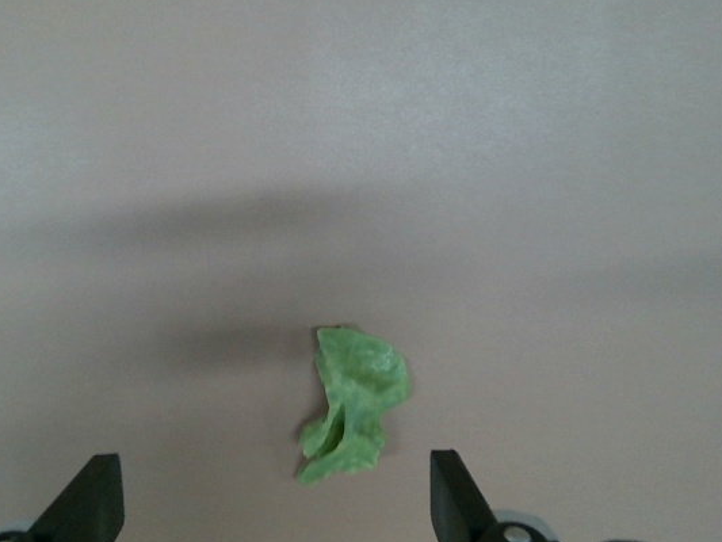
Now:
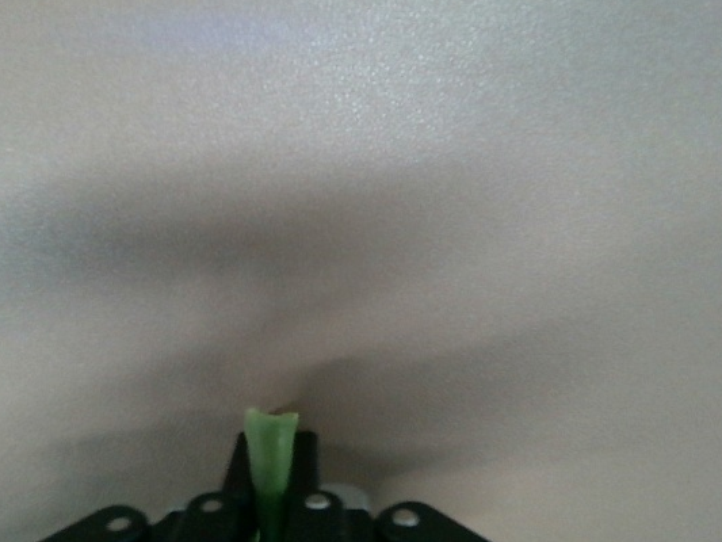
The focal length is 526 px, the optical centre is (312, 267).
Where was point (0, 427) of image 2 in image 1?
[260, 315]
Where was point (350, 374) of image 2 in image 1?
[395, 321]
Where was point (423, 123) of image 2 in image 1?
[439, 239]
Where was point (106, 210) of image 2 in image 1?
[323, 246]
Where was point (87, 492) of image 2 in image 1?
[284, 347]
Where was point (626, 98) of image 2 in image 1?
[510, 244]
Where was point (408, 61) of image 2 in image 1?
[438, 218]
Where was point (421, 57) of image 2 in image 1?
[443, 218]
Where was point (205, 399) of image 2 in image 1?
[339, 320]
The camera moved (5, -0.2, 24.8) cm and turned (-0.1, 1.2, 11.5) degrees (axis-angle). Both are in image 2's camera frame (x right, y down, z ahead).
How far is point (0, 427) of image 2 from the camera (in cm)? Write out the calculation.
Same point in image 1: (260, 315)
Lens distortion: small
Without the rotation = (260, 315) rotated by (0.1, -1.2, -11.5) degrees = (259, 325)
Disparity in x = 259 - 0 = 259 px
Pixels from centre = 259 - 312 = -53 px
Depth = (focal length * move right - pixels from centre * move ahead) / disparity = (526 * 5 - (-53) * 24.8) / 259 = (2630 - (-1314.4)) / 259 = 3944.4 / 259 = 15.2 cm
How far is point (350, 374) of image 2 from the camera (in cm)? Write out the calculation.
Same point in image 1: (395, 321)
Lens distortion: small
Without the rotation = (395, 321) rotated by (0.1, -1.2, -11.5) degrees = (393, 303)
Disparity in y = 303 - 374 = -71 px
Pixels from centre = 303 - 267 = 36 px
Depth = (focal length * move down - pixels from centre * move ahead) / disparity = (526 * (-0.2) - 36 * 24.8) / (-71) = (-105.2 - 892.8) / (-71) = -998 / (-71) = 14.1 cm
